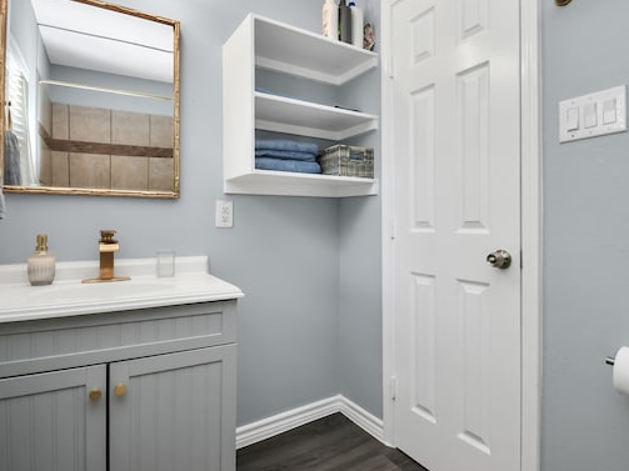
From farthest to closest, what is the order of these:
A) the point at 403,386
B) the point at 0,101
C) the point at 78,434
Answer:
the point at 403,386 > the point at 0,101 > the point at 78,434

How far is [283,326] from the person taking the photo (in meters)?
2.12

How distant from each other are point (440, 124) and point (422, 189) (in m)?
0.28

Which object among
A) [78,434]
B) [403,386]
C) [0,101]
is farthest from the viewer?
[403,386]

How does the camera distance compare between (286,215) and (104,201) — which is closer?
(104,201)

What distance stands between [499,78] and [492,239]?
57cm

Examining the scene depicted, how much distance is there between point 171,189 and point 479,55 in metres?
1.39

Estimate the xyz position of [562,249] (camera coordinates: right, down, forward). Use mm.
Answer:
(774, 43, 1200)

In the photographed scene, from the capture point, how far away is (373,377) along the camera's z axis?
2.04 m

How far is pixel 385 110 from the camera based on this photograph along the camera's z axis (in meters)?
1.87

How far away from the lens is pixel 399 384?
6.09ft

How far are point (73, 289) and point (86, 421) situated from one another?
0.50m

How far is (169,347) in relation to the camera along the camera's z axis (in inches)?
52.3

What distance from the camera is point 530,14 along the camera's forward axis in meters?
1.24

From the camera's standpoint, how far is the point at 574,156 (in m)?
1.15

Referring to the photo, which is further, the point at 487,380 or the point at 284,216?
the point at 284,216

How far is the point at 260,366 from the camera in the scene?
2052mm

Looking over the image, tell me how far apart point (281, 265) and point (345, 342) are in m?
0.58

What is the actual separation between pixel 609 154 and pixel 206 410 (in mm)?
1498

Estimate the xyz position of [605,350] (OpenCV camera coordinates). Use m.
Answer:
(0.84, 0.33, 1.11)

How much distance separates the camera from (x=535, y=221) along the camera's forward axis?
125 centimetres

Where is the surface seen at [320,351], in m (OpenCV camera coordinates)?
(0.04, 0.65, 2.24)
